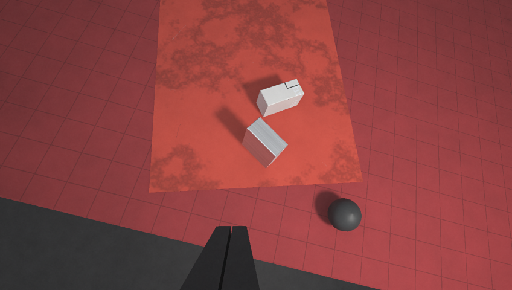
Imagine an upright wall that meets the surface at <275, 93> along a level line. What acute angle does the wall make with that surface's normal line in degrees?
0
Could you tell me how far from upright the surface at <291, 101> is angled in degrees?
0
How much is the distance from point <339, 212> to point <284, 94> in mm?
175
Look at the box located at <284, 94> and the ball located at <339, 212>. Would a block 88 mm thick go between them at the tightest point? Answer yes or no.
yes
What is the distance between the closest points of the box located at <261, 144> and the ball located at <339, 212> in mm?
96
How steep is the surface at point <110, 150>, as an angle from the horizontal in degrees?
0
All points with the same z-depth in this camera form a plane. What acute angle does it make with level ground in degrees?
20
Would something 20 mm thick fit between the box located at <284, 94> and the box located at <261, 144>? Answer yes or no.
yes
